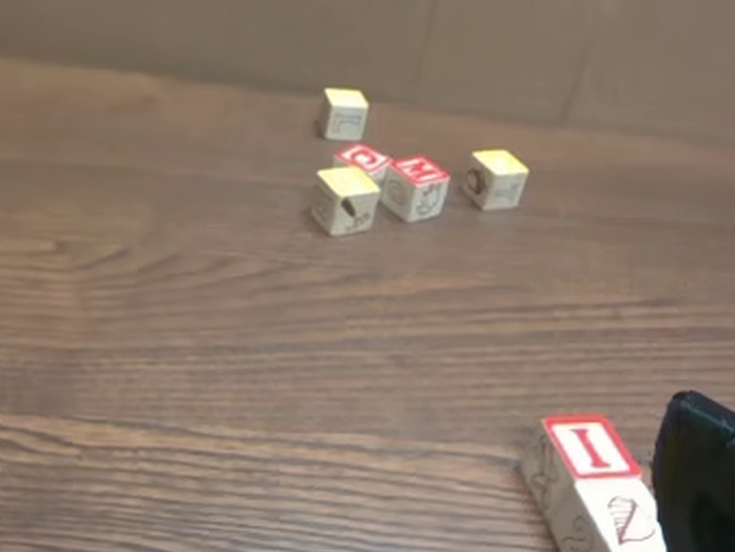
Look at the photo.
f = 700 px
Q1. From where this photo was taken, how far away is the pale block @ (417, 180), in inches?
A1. 17.7 inches.

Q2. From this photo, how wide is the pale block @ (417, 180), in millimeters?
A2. 39 millimeters.

